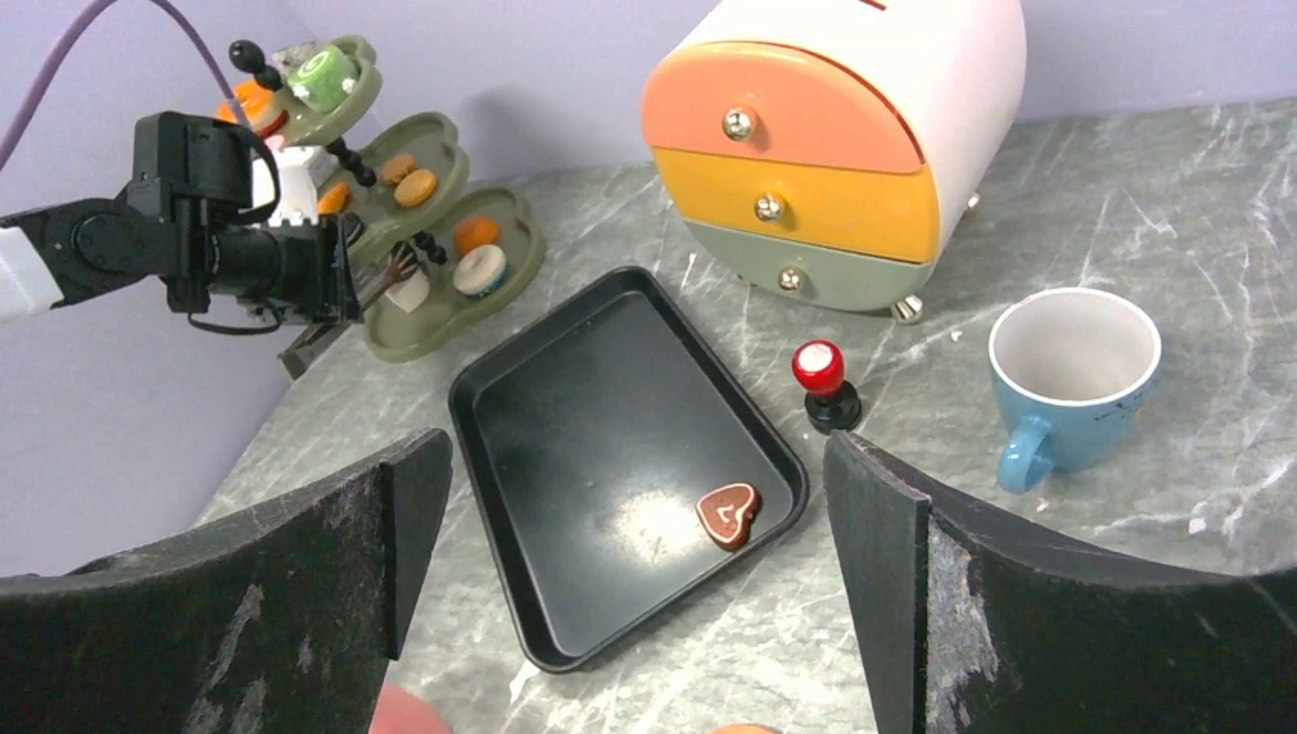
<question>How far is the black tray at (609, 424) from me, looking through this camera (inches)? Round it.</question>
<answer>23 in.</answer>
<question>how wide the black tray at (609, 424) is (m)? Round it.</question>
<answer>0.24 m.</answer>
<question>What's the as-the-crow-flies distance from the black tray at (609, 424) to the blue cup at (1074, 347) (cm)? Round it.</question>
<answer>36 cm.</answer>
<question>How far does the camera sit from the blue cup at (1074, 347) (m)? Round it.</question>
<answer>0.41 m.</answer>
